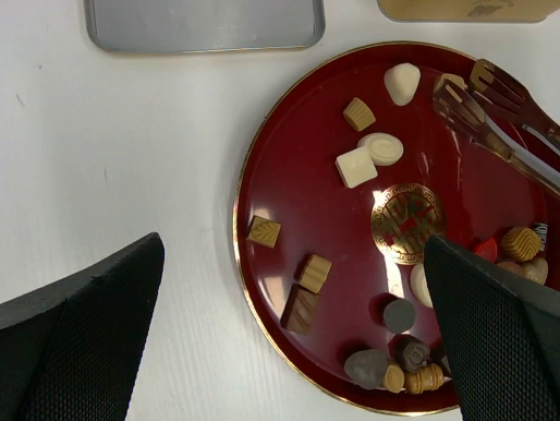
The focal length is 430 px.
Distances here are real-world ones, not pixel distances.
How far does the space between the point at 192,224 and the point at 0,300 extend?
0.143 metres

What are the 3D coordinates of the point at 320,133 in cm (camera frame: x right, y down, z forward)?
(3.4, -6.3, 35.0)

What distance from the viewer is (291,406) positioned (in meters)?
0.344

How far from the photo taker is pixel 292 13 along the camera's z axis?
1.153 feet

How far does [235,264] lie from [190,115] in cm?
12.3

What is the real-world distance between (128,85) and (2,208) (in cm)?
12.7

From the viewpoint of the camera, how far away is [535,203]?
1.249 feet

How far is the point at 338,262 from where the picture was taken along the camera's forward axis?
350 millimetres

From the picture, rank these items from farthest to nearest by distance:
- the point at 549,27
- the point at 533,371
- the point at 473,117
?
the point at 549,27, the point at 473,117, the point at 533,371

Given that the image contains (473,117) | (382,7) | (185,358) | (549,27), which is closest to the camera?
(473,117)

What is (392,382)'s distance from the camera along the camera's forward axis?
1.112ft

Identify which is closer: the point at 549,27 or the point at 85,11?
the point at 85,11

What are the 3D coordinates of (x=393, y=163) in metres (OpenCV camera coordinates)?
(0.097, -0.040, 0.359)

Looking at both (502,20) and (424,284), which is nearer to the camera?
(424,284)

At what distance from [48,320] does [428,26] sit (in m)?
0.388

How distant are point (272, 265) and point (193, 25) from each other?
7.92 inches

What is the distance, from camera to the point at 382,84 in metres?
0.360

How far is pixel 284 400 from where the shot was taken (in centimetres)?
34.3

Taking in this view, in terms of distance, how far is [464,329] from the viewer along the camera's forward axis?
11.5 centimetres

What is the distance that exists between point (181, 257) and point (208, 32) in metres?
0.180

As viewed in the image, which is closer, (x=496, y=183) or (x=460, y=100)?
(x=460, y=100)

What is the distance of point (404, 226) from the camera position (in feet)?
1.178

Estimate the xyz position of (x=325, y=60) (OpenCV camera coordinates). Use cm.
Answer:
(3.8, -12.7, 35.7)
